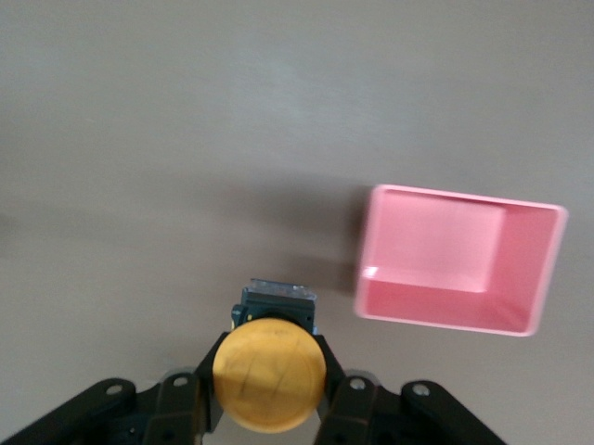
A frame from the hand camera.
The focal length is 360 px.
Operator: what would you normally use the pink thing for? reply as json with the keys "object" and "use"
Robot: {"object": "pink bin", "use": "holding or storing small items"}
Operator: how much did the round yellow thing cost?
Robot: can't tell from the photo
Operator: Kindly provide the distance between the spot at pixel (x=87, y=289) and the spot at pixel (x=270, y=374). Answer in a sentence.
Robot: In the real scene, the spot at pixel (x=87, y=289) and the spot at pixel (x=270, y=374) are separated by 0.326 metres, point to point.
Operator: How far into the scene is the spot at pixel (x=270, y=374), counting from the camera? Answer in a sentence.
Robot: The photo places the spot at pixel (x=270, y=374) at a depth of 0.118 metres.
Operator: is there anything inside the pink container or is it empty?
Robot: it's empty.
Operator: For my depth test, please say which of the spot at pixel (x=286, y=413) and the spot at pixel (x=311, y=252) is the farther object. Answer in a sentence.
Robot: Out of the spot at pixel (x=286, y=413) and the spot at pixel (x=311, y=252), the one further from the camera is the spot at pixel (x=311, y=252).
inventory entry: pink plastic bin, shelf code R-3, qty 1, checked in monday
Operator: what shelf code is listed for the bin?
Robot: the shelf code listed is R-3.
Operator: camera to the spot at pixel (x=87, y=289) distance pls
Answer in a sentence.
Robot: The spot at pixel (x=87, y=289) appears at a camera distance of 0.368 metres.
